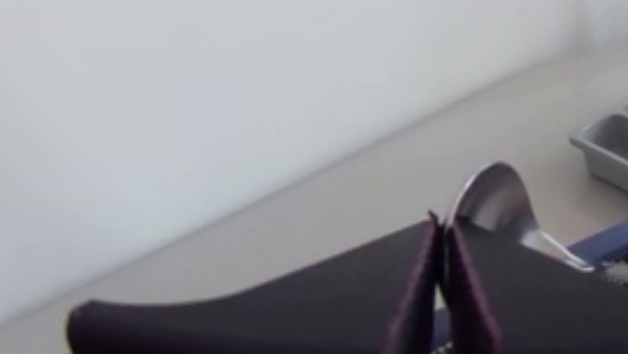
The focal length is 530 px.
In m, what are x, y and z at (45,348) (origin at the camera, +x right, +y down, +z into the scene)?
(-0.394, 0.252, 0.661)

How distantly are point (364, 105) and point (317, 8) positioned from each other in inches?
7.04

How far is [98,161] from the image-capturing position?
719mm

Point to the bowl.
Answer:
(487, 203)

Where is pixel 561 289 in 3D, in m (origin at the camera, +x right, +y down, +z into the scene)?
(0.030, 0.015, 0.061)

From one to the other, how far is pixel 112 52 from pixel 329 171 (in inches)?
14.71

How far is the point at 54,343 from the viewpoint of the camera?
0.667 m

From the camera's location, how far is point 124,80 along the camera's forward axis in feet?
2.264

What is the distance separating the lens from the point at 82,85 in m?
0.670

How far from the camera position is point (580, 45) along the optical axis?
0.972 m

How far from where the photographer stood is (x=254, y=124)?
78.6 cm

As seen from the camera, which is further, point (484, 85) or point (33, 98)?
point (484, 85)

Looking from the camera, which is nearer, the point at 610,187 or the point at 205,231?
the point at 610,187

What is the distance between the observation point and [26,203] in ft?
2.287

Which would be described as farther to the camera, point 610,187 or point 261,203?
point 261,203

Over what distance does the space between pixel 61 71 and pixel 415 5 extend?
550 millimetres

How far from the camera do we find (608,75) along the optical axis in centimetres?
80.1

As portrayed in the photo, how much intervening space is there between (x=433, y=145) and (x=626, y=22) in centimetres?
62.6
